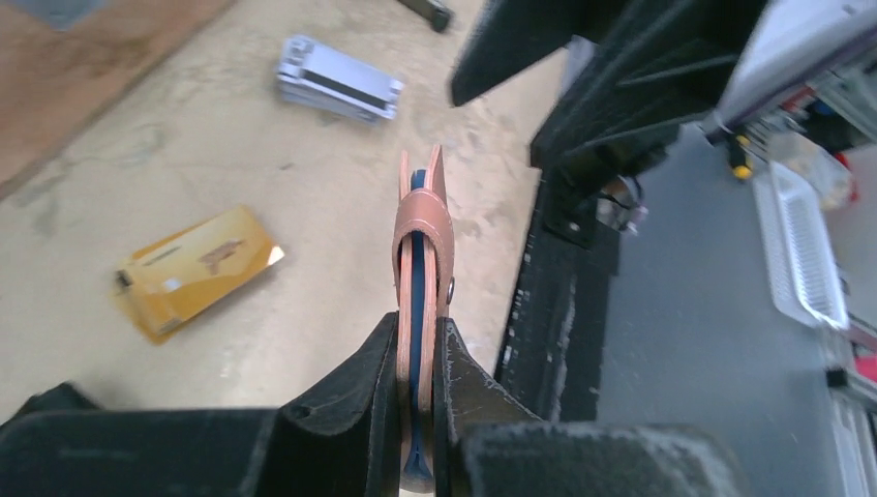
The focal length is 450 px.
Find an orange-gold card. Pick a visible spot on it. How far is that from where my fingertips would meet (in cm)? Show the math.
Where the fingertips would meet: pixel (421, 325), depth ≈ 14.8 cm
Orange-gold card: pixel (184, 271), depth ≈ 31.2 cm
Ahead = object depth − fingertip depth = 31.2 − 14.8 = 16.4 cm
Right of the fingertips ≈ -17.6 cm
Down from the fingertips ≈ -1.0 cm
Straight-line distance = √(ahead² + right² + down²) = √(16.4² + (-17.6)² + (-1.0)²) = 24.1 cm
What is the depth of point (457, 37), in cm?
58.8
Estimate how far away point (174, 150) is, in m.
0.37
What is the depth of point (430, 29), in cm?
57.1
